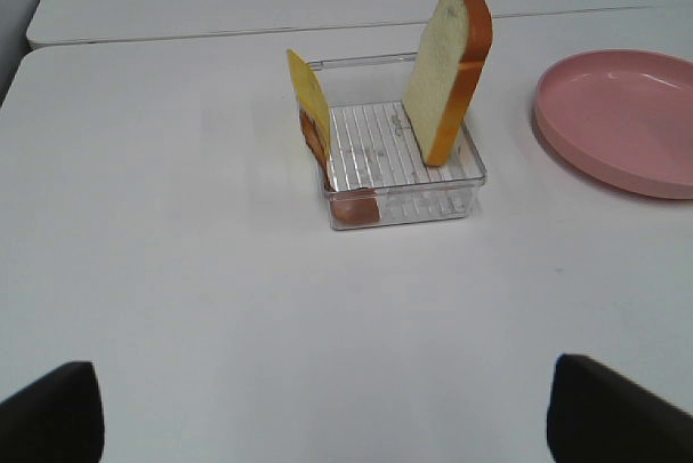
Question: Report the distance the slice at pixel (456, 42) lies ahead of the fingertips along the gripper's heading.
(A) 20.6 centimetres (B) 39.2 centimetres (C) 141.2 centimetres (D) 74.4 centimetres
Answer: (B) 39.2 centimetres

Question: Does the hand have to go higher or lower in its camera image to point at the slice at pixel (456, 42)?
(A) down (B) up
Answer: (B) up

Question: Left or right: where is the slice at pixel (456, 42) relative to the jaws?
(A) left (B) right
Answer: (B) right

